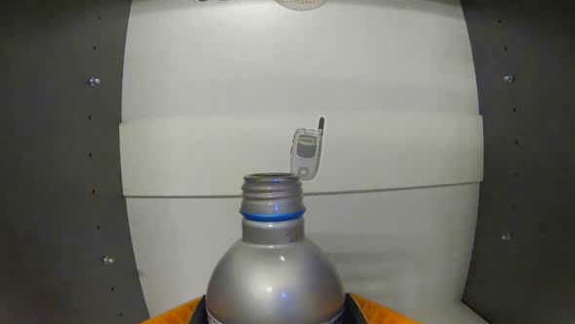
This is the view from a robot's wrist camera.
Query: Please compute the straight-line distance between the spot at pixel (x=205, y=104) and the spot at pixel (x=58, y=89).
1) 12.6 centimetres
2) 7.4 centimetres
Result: 1
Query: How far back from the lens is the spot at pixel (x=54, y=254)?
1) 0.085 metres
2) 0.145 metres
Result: 2
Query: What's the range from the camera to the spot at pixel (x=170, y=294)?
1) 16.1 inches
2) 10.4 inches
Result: 2
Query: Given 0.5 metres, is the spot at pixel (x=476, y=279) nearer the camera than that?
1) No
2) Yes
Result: 2
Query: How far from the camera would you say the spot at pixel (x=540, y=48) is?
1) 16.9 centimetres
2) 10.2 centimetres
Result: 1
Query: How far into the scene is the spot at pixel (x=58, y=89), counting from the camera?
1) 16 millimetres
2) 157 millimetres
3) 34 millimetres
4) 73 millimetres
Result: 2
